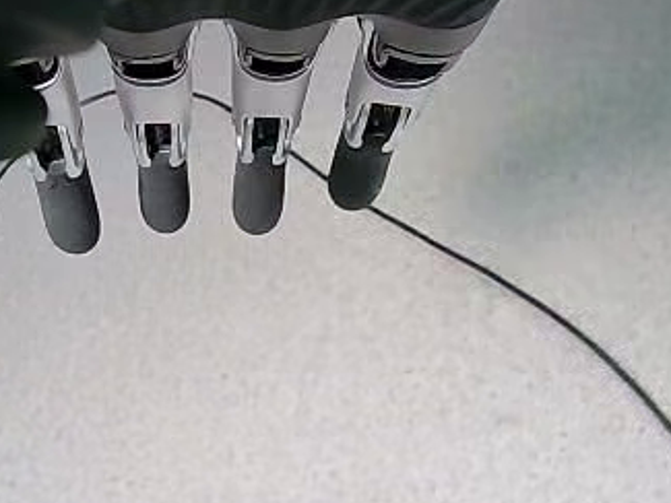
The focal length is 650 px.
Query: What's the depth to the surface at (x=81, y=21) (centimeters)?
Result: 6.3
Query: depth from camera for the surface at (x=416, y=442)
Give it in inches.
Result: 20.9
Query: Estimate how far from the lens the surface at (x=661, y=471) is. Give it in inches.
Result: 19.6
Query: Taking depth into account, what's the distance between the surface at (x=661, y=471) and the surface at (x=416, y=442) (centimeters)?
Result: 16.5
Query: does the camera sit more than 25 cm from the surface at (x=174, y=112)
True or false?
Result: false
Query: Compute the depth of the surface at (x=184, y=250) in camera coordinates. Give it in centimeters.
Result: 69.7
